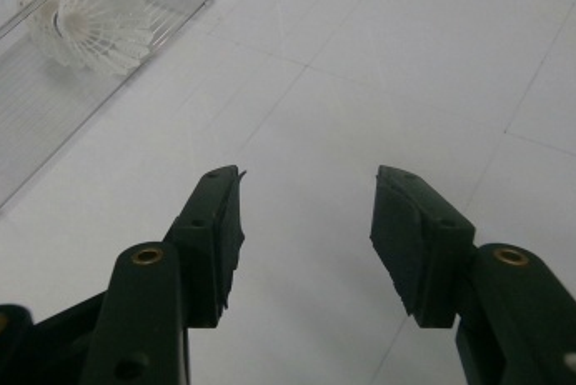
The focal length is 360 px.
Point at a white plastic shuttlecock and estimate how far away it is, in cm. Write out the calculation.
Position in the image: (92, 24)
Edges: (30, 30), (152, 30)
Size in pixels = 152 - 30 = 122 px
Actual size ≈ 9.2 cm
Distance = focal length × actual size / size in pixels = 360 × 9.2 / 122 = 27.1 cm
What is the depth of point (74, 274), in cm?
19.9
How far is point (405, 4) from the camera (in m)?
0.243
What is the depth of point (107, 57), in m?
0.278
